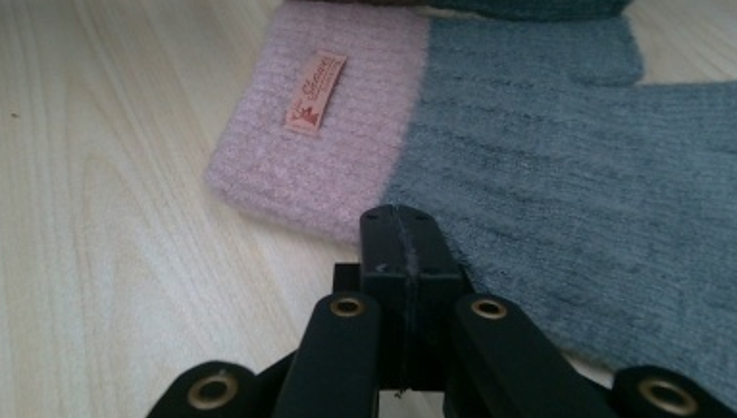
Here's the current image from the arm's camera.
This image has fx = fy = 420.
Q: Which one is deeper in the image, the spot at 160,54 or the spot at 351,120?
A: spot at 160,54
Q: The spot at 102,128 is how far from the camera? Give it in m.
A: 0.147
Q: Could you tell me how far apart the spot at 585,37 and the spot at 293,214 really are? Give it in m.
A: 0.110
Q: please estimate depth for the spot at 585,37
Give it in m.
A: 0.136
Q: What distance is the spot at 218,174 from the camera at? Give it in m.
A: 0.125
